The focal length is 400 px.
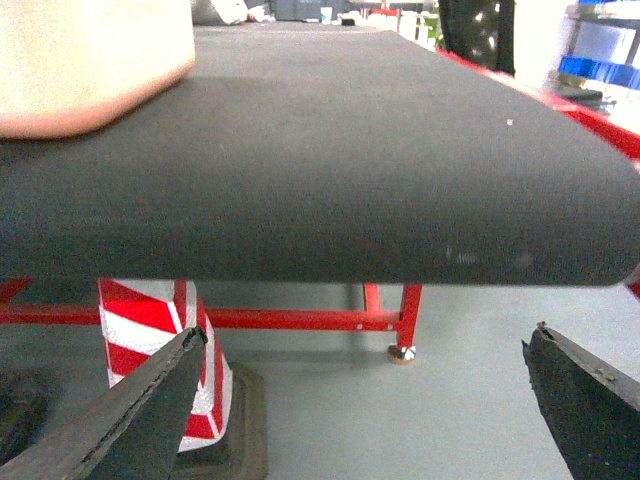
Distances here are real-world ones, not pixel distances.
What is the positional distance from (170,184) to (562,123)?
0.297 m

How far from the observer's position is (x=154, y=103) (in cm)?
36.1

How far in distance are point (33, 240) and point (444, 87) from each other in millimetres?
394

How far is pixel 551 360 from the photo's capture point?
0.091 meters

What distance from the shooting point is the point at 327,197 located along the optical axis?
0.231 meters

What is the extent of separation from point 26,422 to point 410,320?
3.104ft

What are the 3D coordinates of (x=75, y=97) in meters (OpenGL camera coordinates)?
(-0.165, 0.100, -0.263)

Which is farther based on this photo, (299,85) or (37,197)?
(299,85)

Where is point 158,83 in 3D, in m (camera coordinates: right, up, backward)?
(-0.160, 0.159, -0.382)

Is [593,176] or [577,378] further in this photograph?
[593,176]

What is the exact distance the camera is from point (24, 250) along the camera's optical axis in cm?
25.9

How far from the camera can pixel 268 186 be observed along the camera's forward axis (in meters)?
0.237

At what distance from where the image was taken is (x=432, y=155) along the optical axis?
9.67 inches

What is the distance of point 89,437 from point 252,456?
2.948ft

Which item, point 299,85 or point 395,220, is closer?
point 395,220

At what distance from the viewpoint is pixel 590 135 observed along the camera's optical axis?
29.1 cm

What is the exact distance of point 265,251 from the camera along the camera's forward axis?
0.848ft

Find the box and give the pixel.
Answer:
[80, 59]
